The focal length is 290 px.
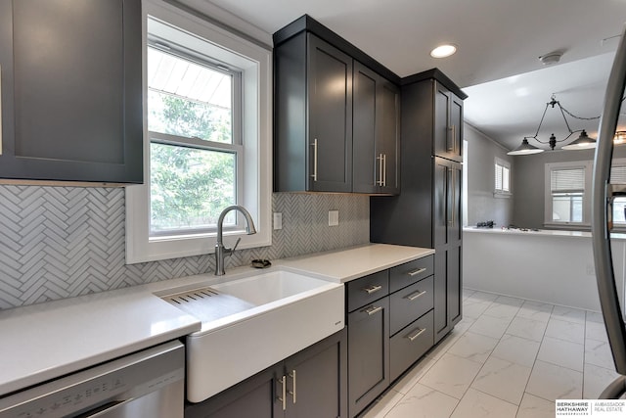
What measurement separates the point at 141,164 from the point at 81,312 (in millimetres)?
556

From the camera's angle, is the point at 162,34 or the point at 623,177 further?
the point at 623,177

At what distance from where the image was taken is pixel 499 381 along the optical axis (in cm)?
207

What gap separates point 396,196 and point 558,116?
3.75m

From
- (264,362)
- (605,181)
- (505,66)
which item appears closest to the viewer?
(605,181)

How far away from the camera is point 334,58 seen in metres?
1.89

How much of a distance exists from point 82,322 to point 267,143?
51.6 inches

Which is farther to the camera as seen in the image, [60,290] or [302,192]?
[302,192]

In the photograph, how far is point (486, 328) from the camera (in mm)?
2934

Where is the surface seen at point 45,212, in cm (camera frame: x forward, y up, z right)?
(114, -2, -104)

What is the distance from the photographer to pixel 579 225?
679 cm

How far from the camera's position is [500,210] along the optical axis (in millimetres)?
6535

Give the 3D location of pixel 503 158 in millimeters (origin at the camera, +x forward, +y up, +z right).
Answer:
(6621, 1148, 4292)

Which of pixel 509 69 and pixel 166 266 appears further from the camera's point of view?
pixel 509 69

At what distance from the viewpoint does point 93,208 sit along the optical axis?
4.12ft

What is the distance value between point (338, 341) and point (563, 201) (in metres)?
8.10

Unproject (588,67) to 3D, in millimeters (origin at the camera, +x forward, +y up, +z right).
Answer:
(2840, 1372, 2664)

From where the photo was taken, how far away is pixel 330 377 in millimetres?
1446

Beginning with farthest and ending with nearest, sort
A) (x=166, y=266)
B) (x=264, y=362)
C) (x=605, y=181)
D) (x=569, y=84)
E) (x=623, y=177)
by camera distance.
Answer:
(x=623, y=177), (x=569, y=84), (x=166, y=266), (x=264, y=362), (x=605, y=181)

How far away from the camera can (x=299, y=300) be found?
49.6 inches

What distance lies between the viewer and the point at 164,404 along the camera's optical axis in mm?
850

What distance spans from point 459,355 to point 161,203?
2.50m

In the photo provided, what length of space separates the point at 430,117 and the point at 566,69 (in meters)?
1.71
